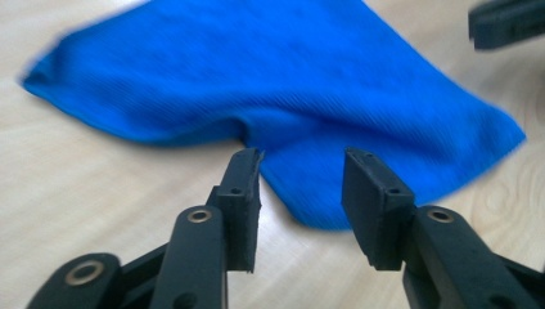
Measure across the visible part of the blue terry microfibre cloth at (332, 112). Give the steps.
Actual span ≈ 28.6 cm
Edges: (120, 15), (473, 177)
Span in pixels = √((473 − 120)² + (177 − 15)²) = 388 px
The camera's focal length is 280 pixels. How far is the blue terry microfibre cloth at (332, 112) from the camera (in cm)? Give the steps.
Depth = focal length × actual span / span in pixels = 280 × 28.6 / 388 = 20.6 cm
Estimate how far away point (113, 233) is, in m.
0.137
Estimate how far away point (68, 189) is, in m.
0.146
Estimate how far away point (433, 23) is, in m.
0.276
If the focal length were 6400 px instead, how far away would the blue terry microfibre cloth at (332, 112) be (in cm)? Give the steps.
Depth = focal length × actual span / span in pixels = 6400 × 28.6 / 388 = 471.8 cm
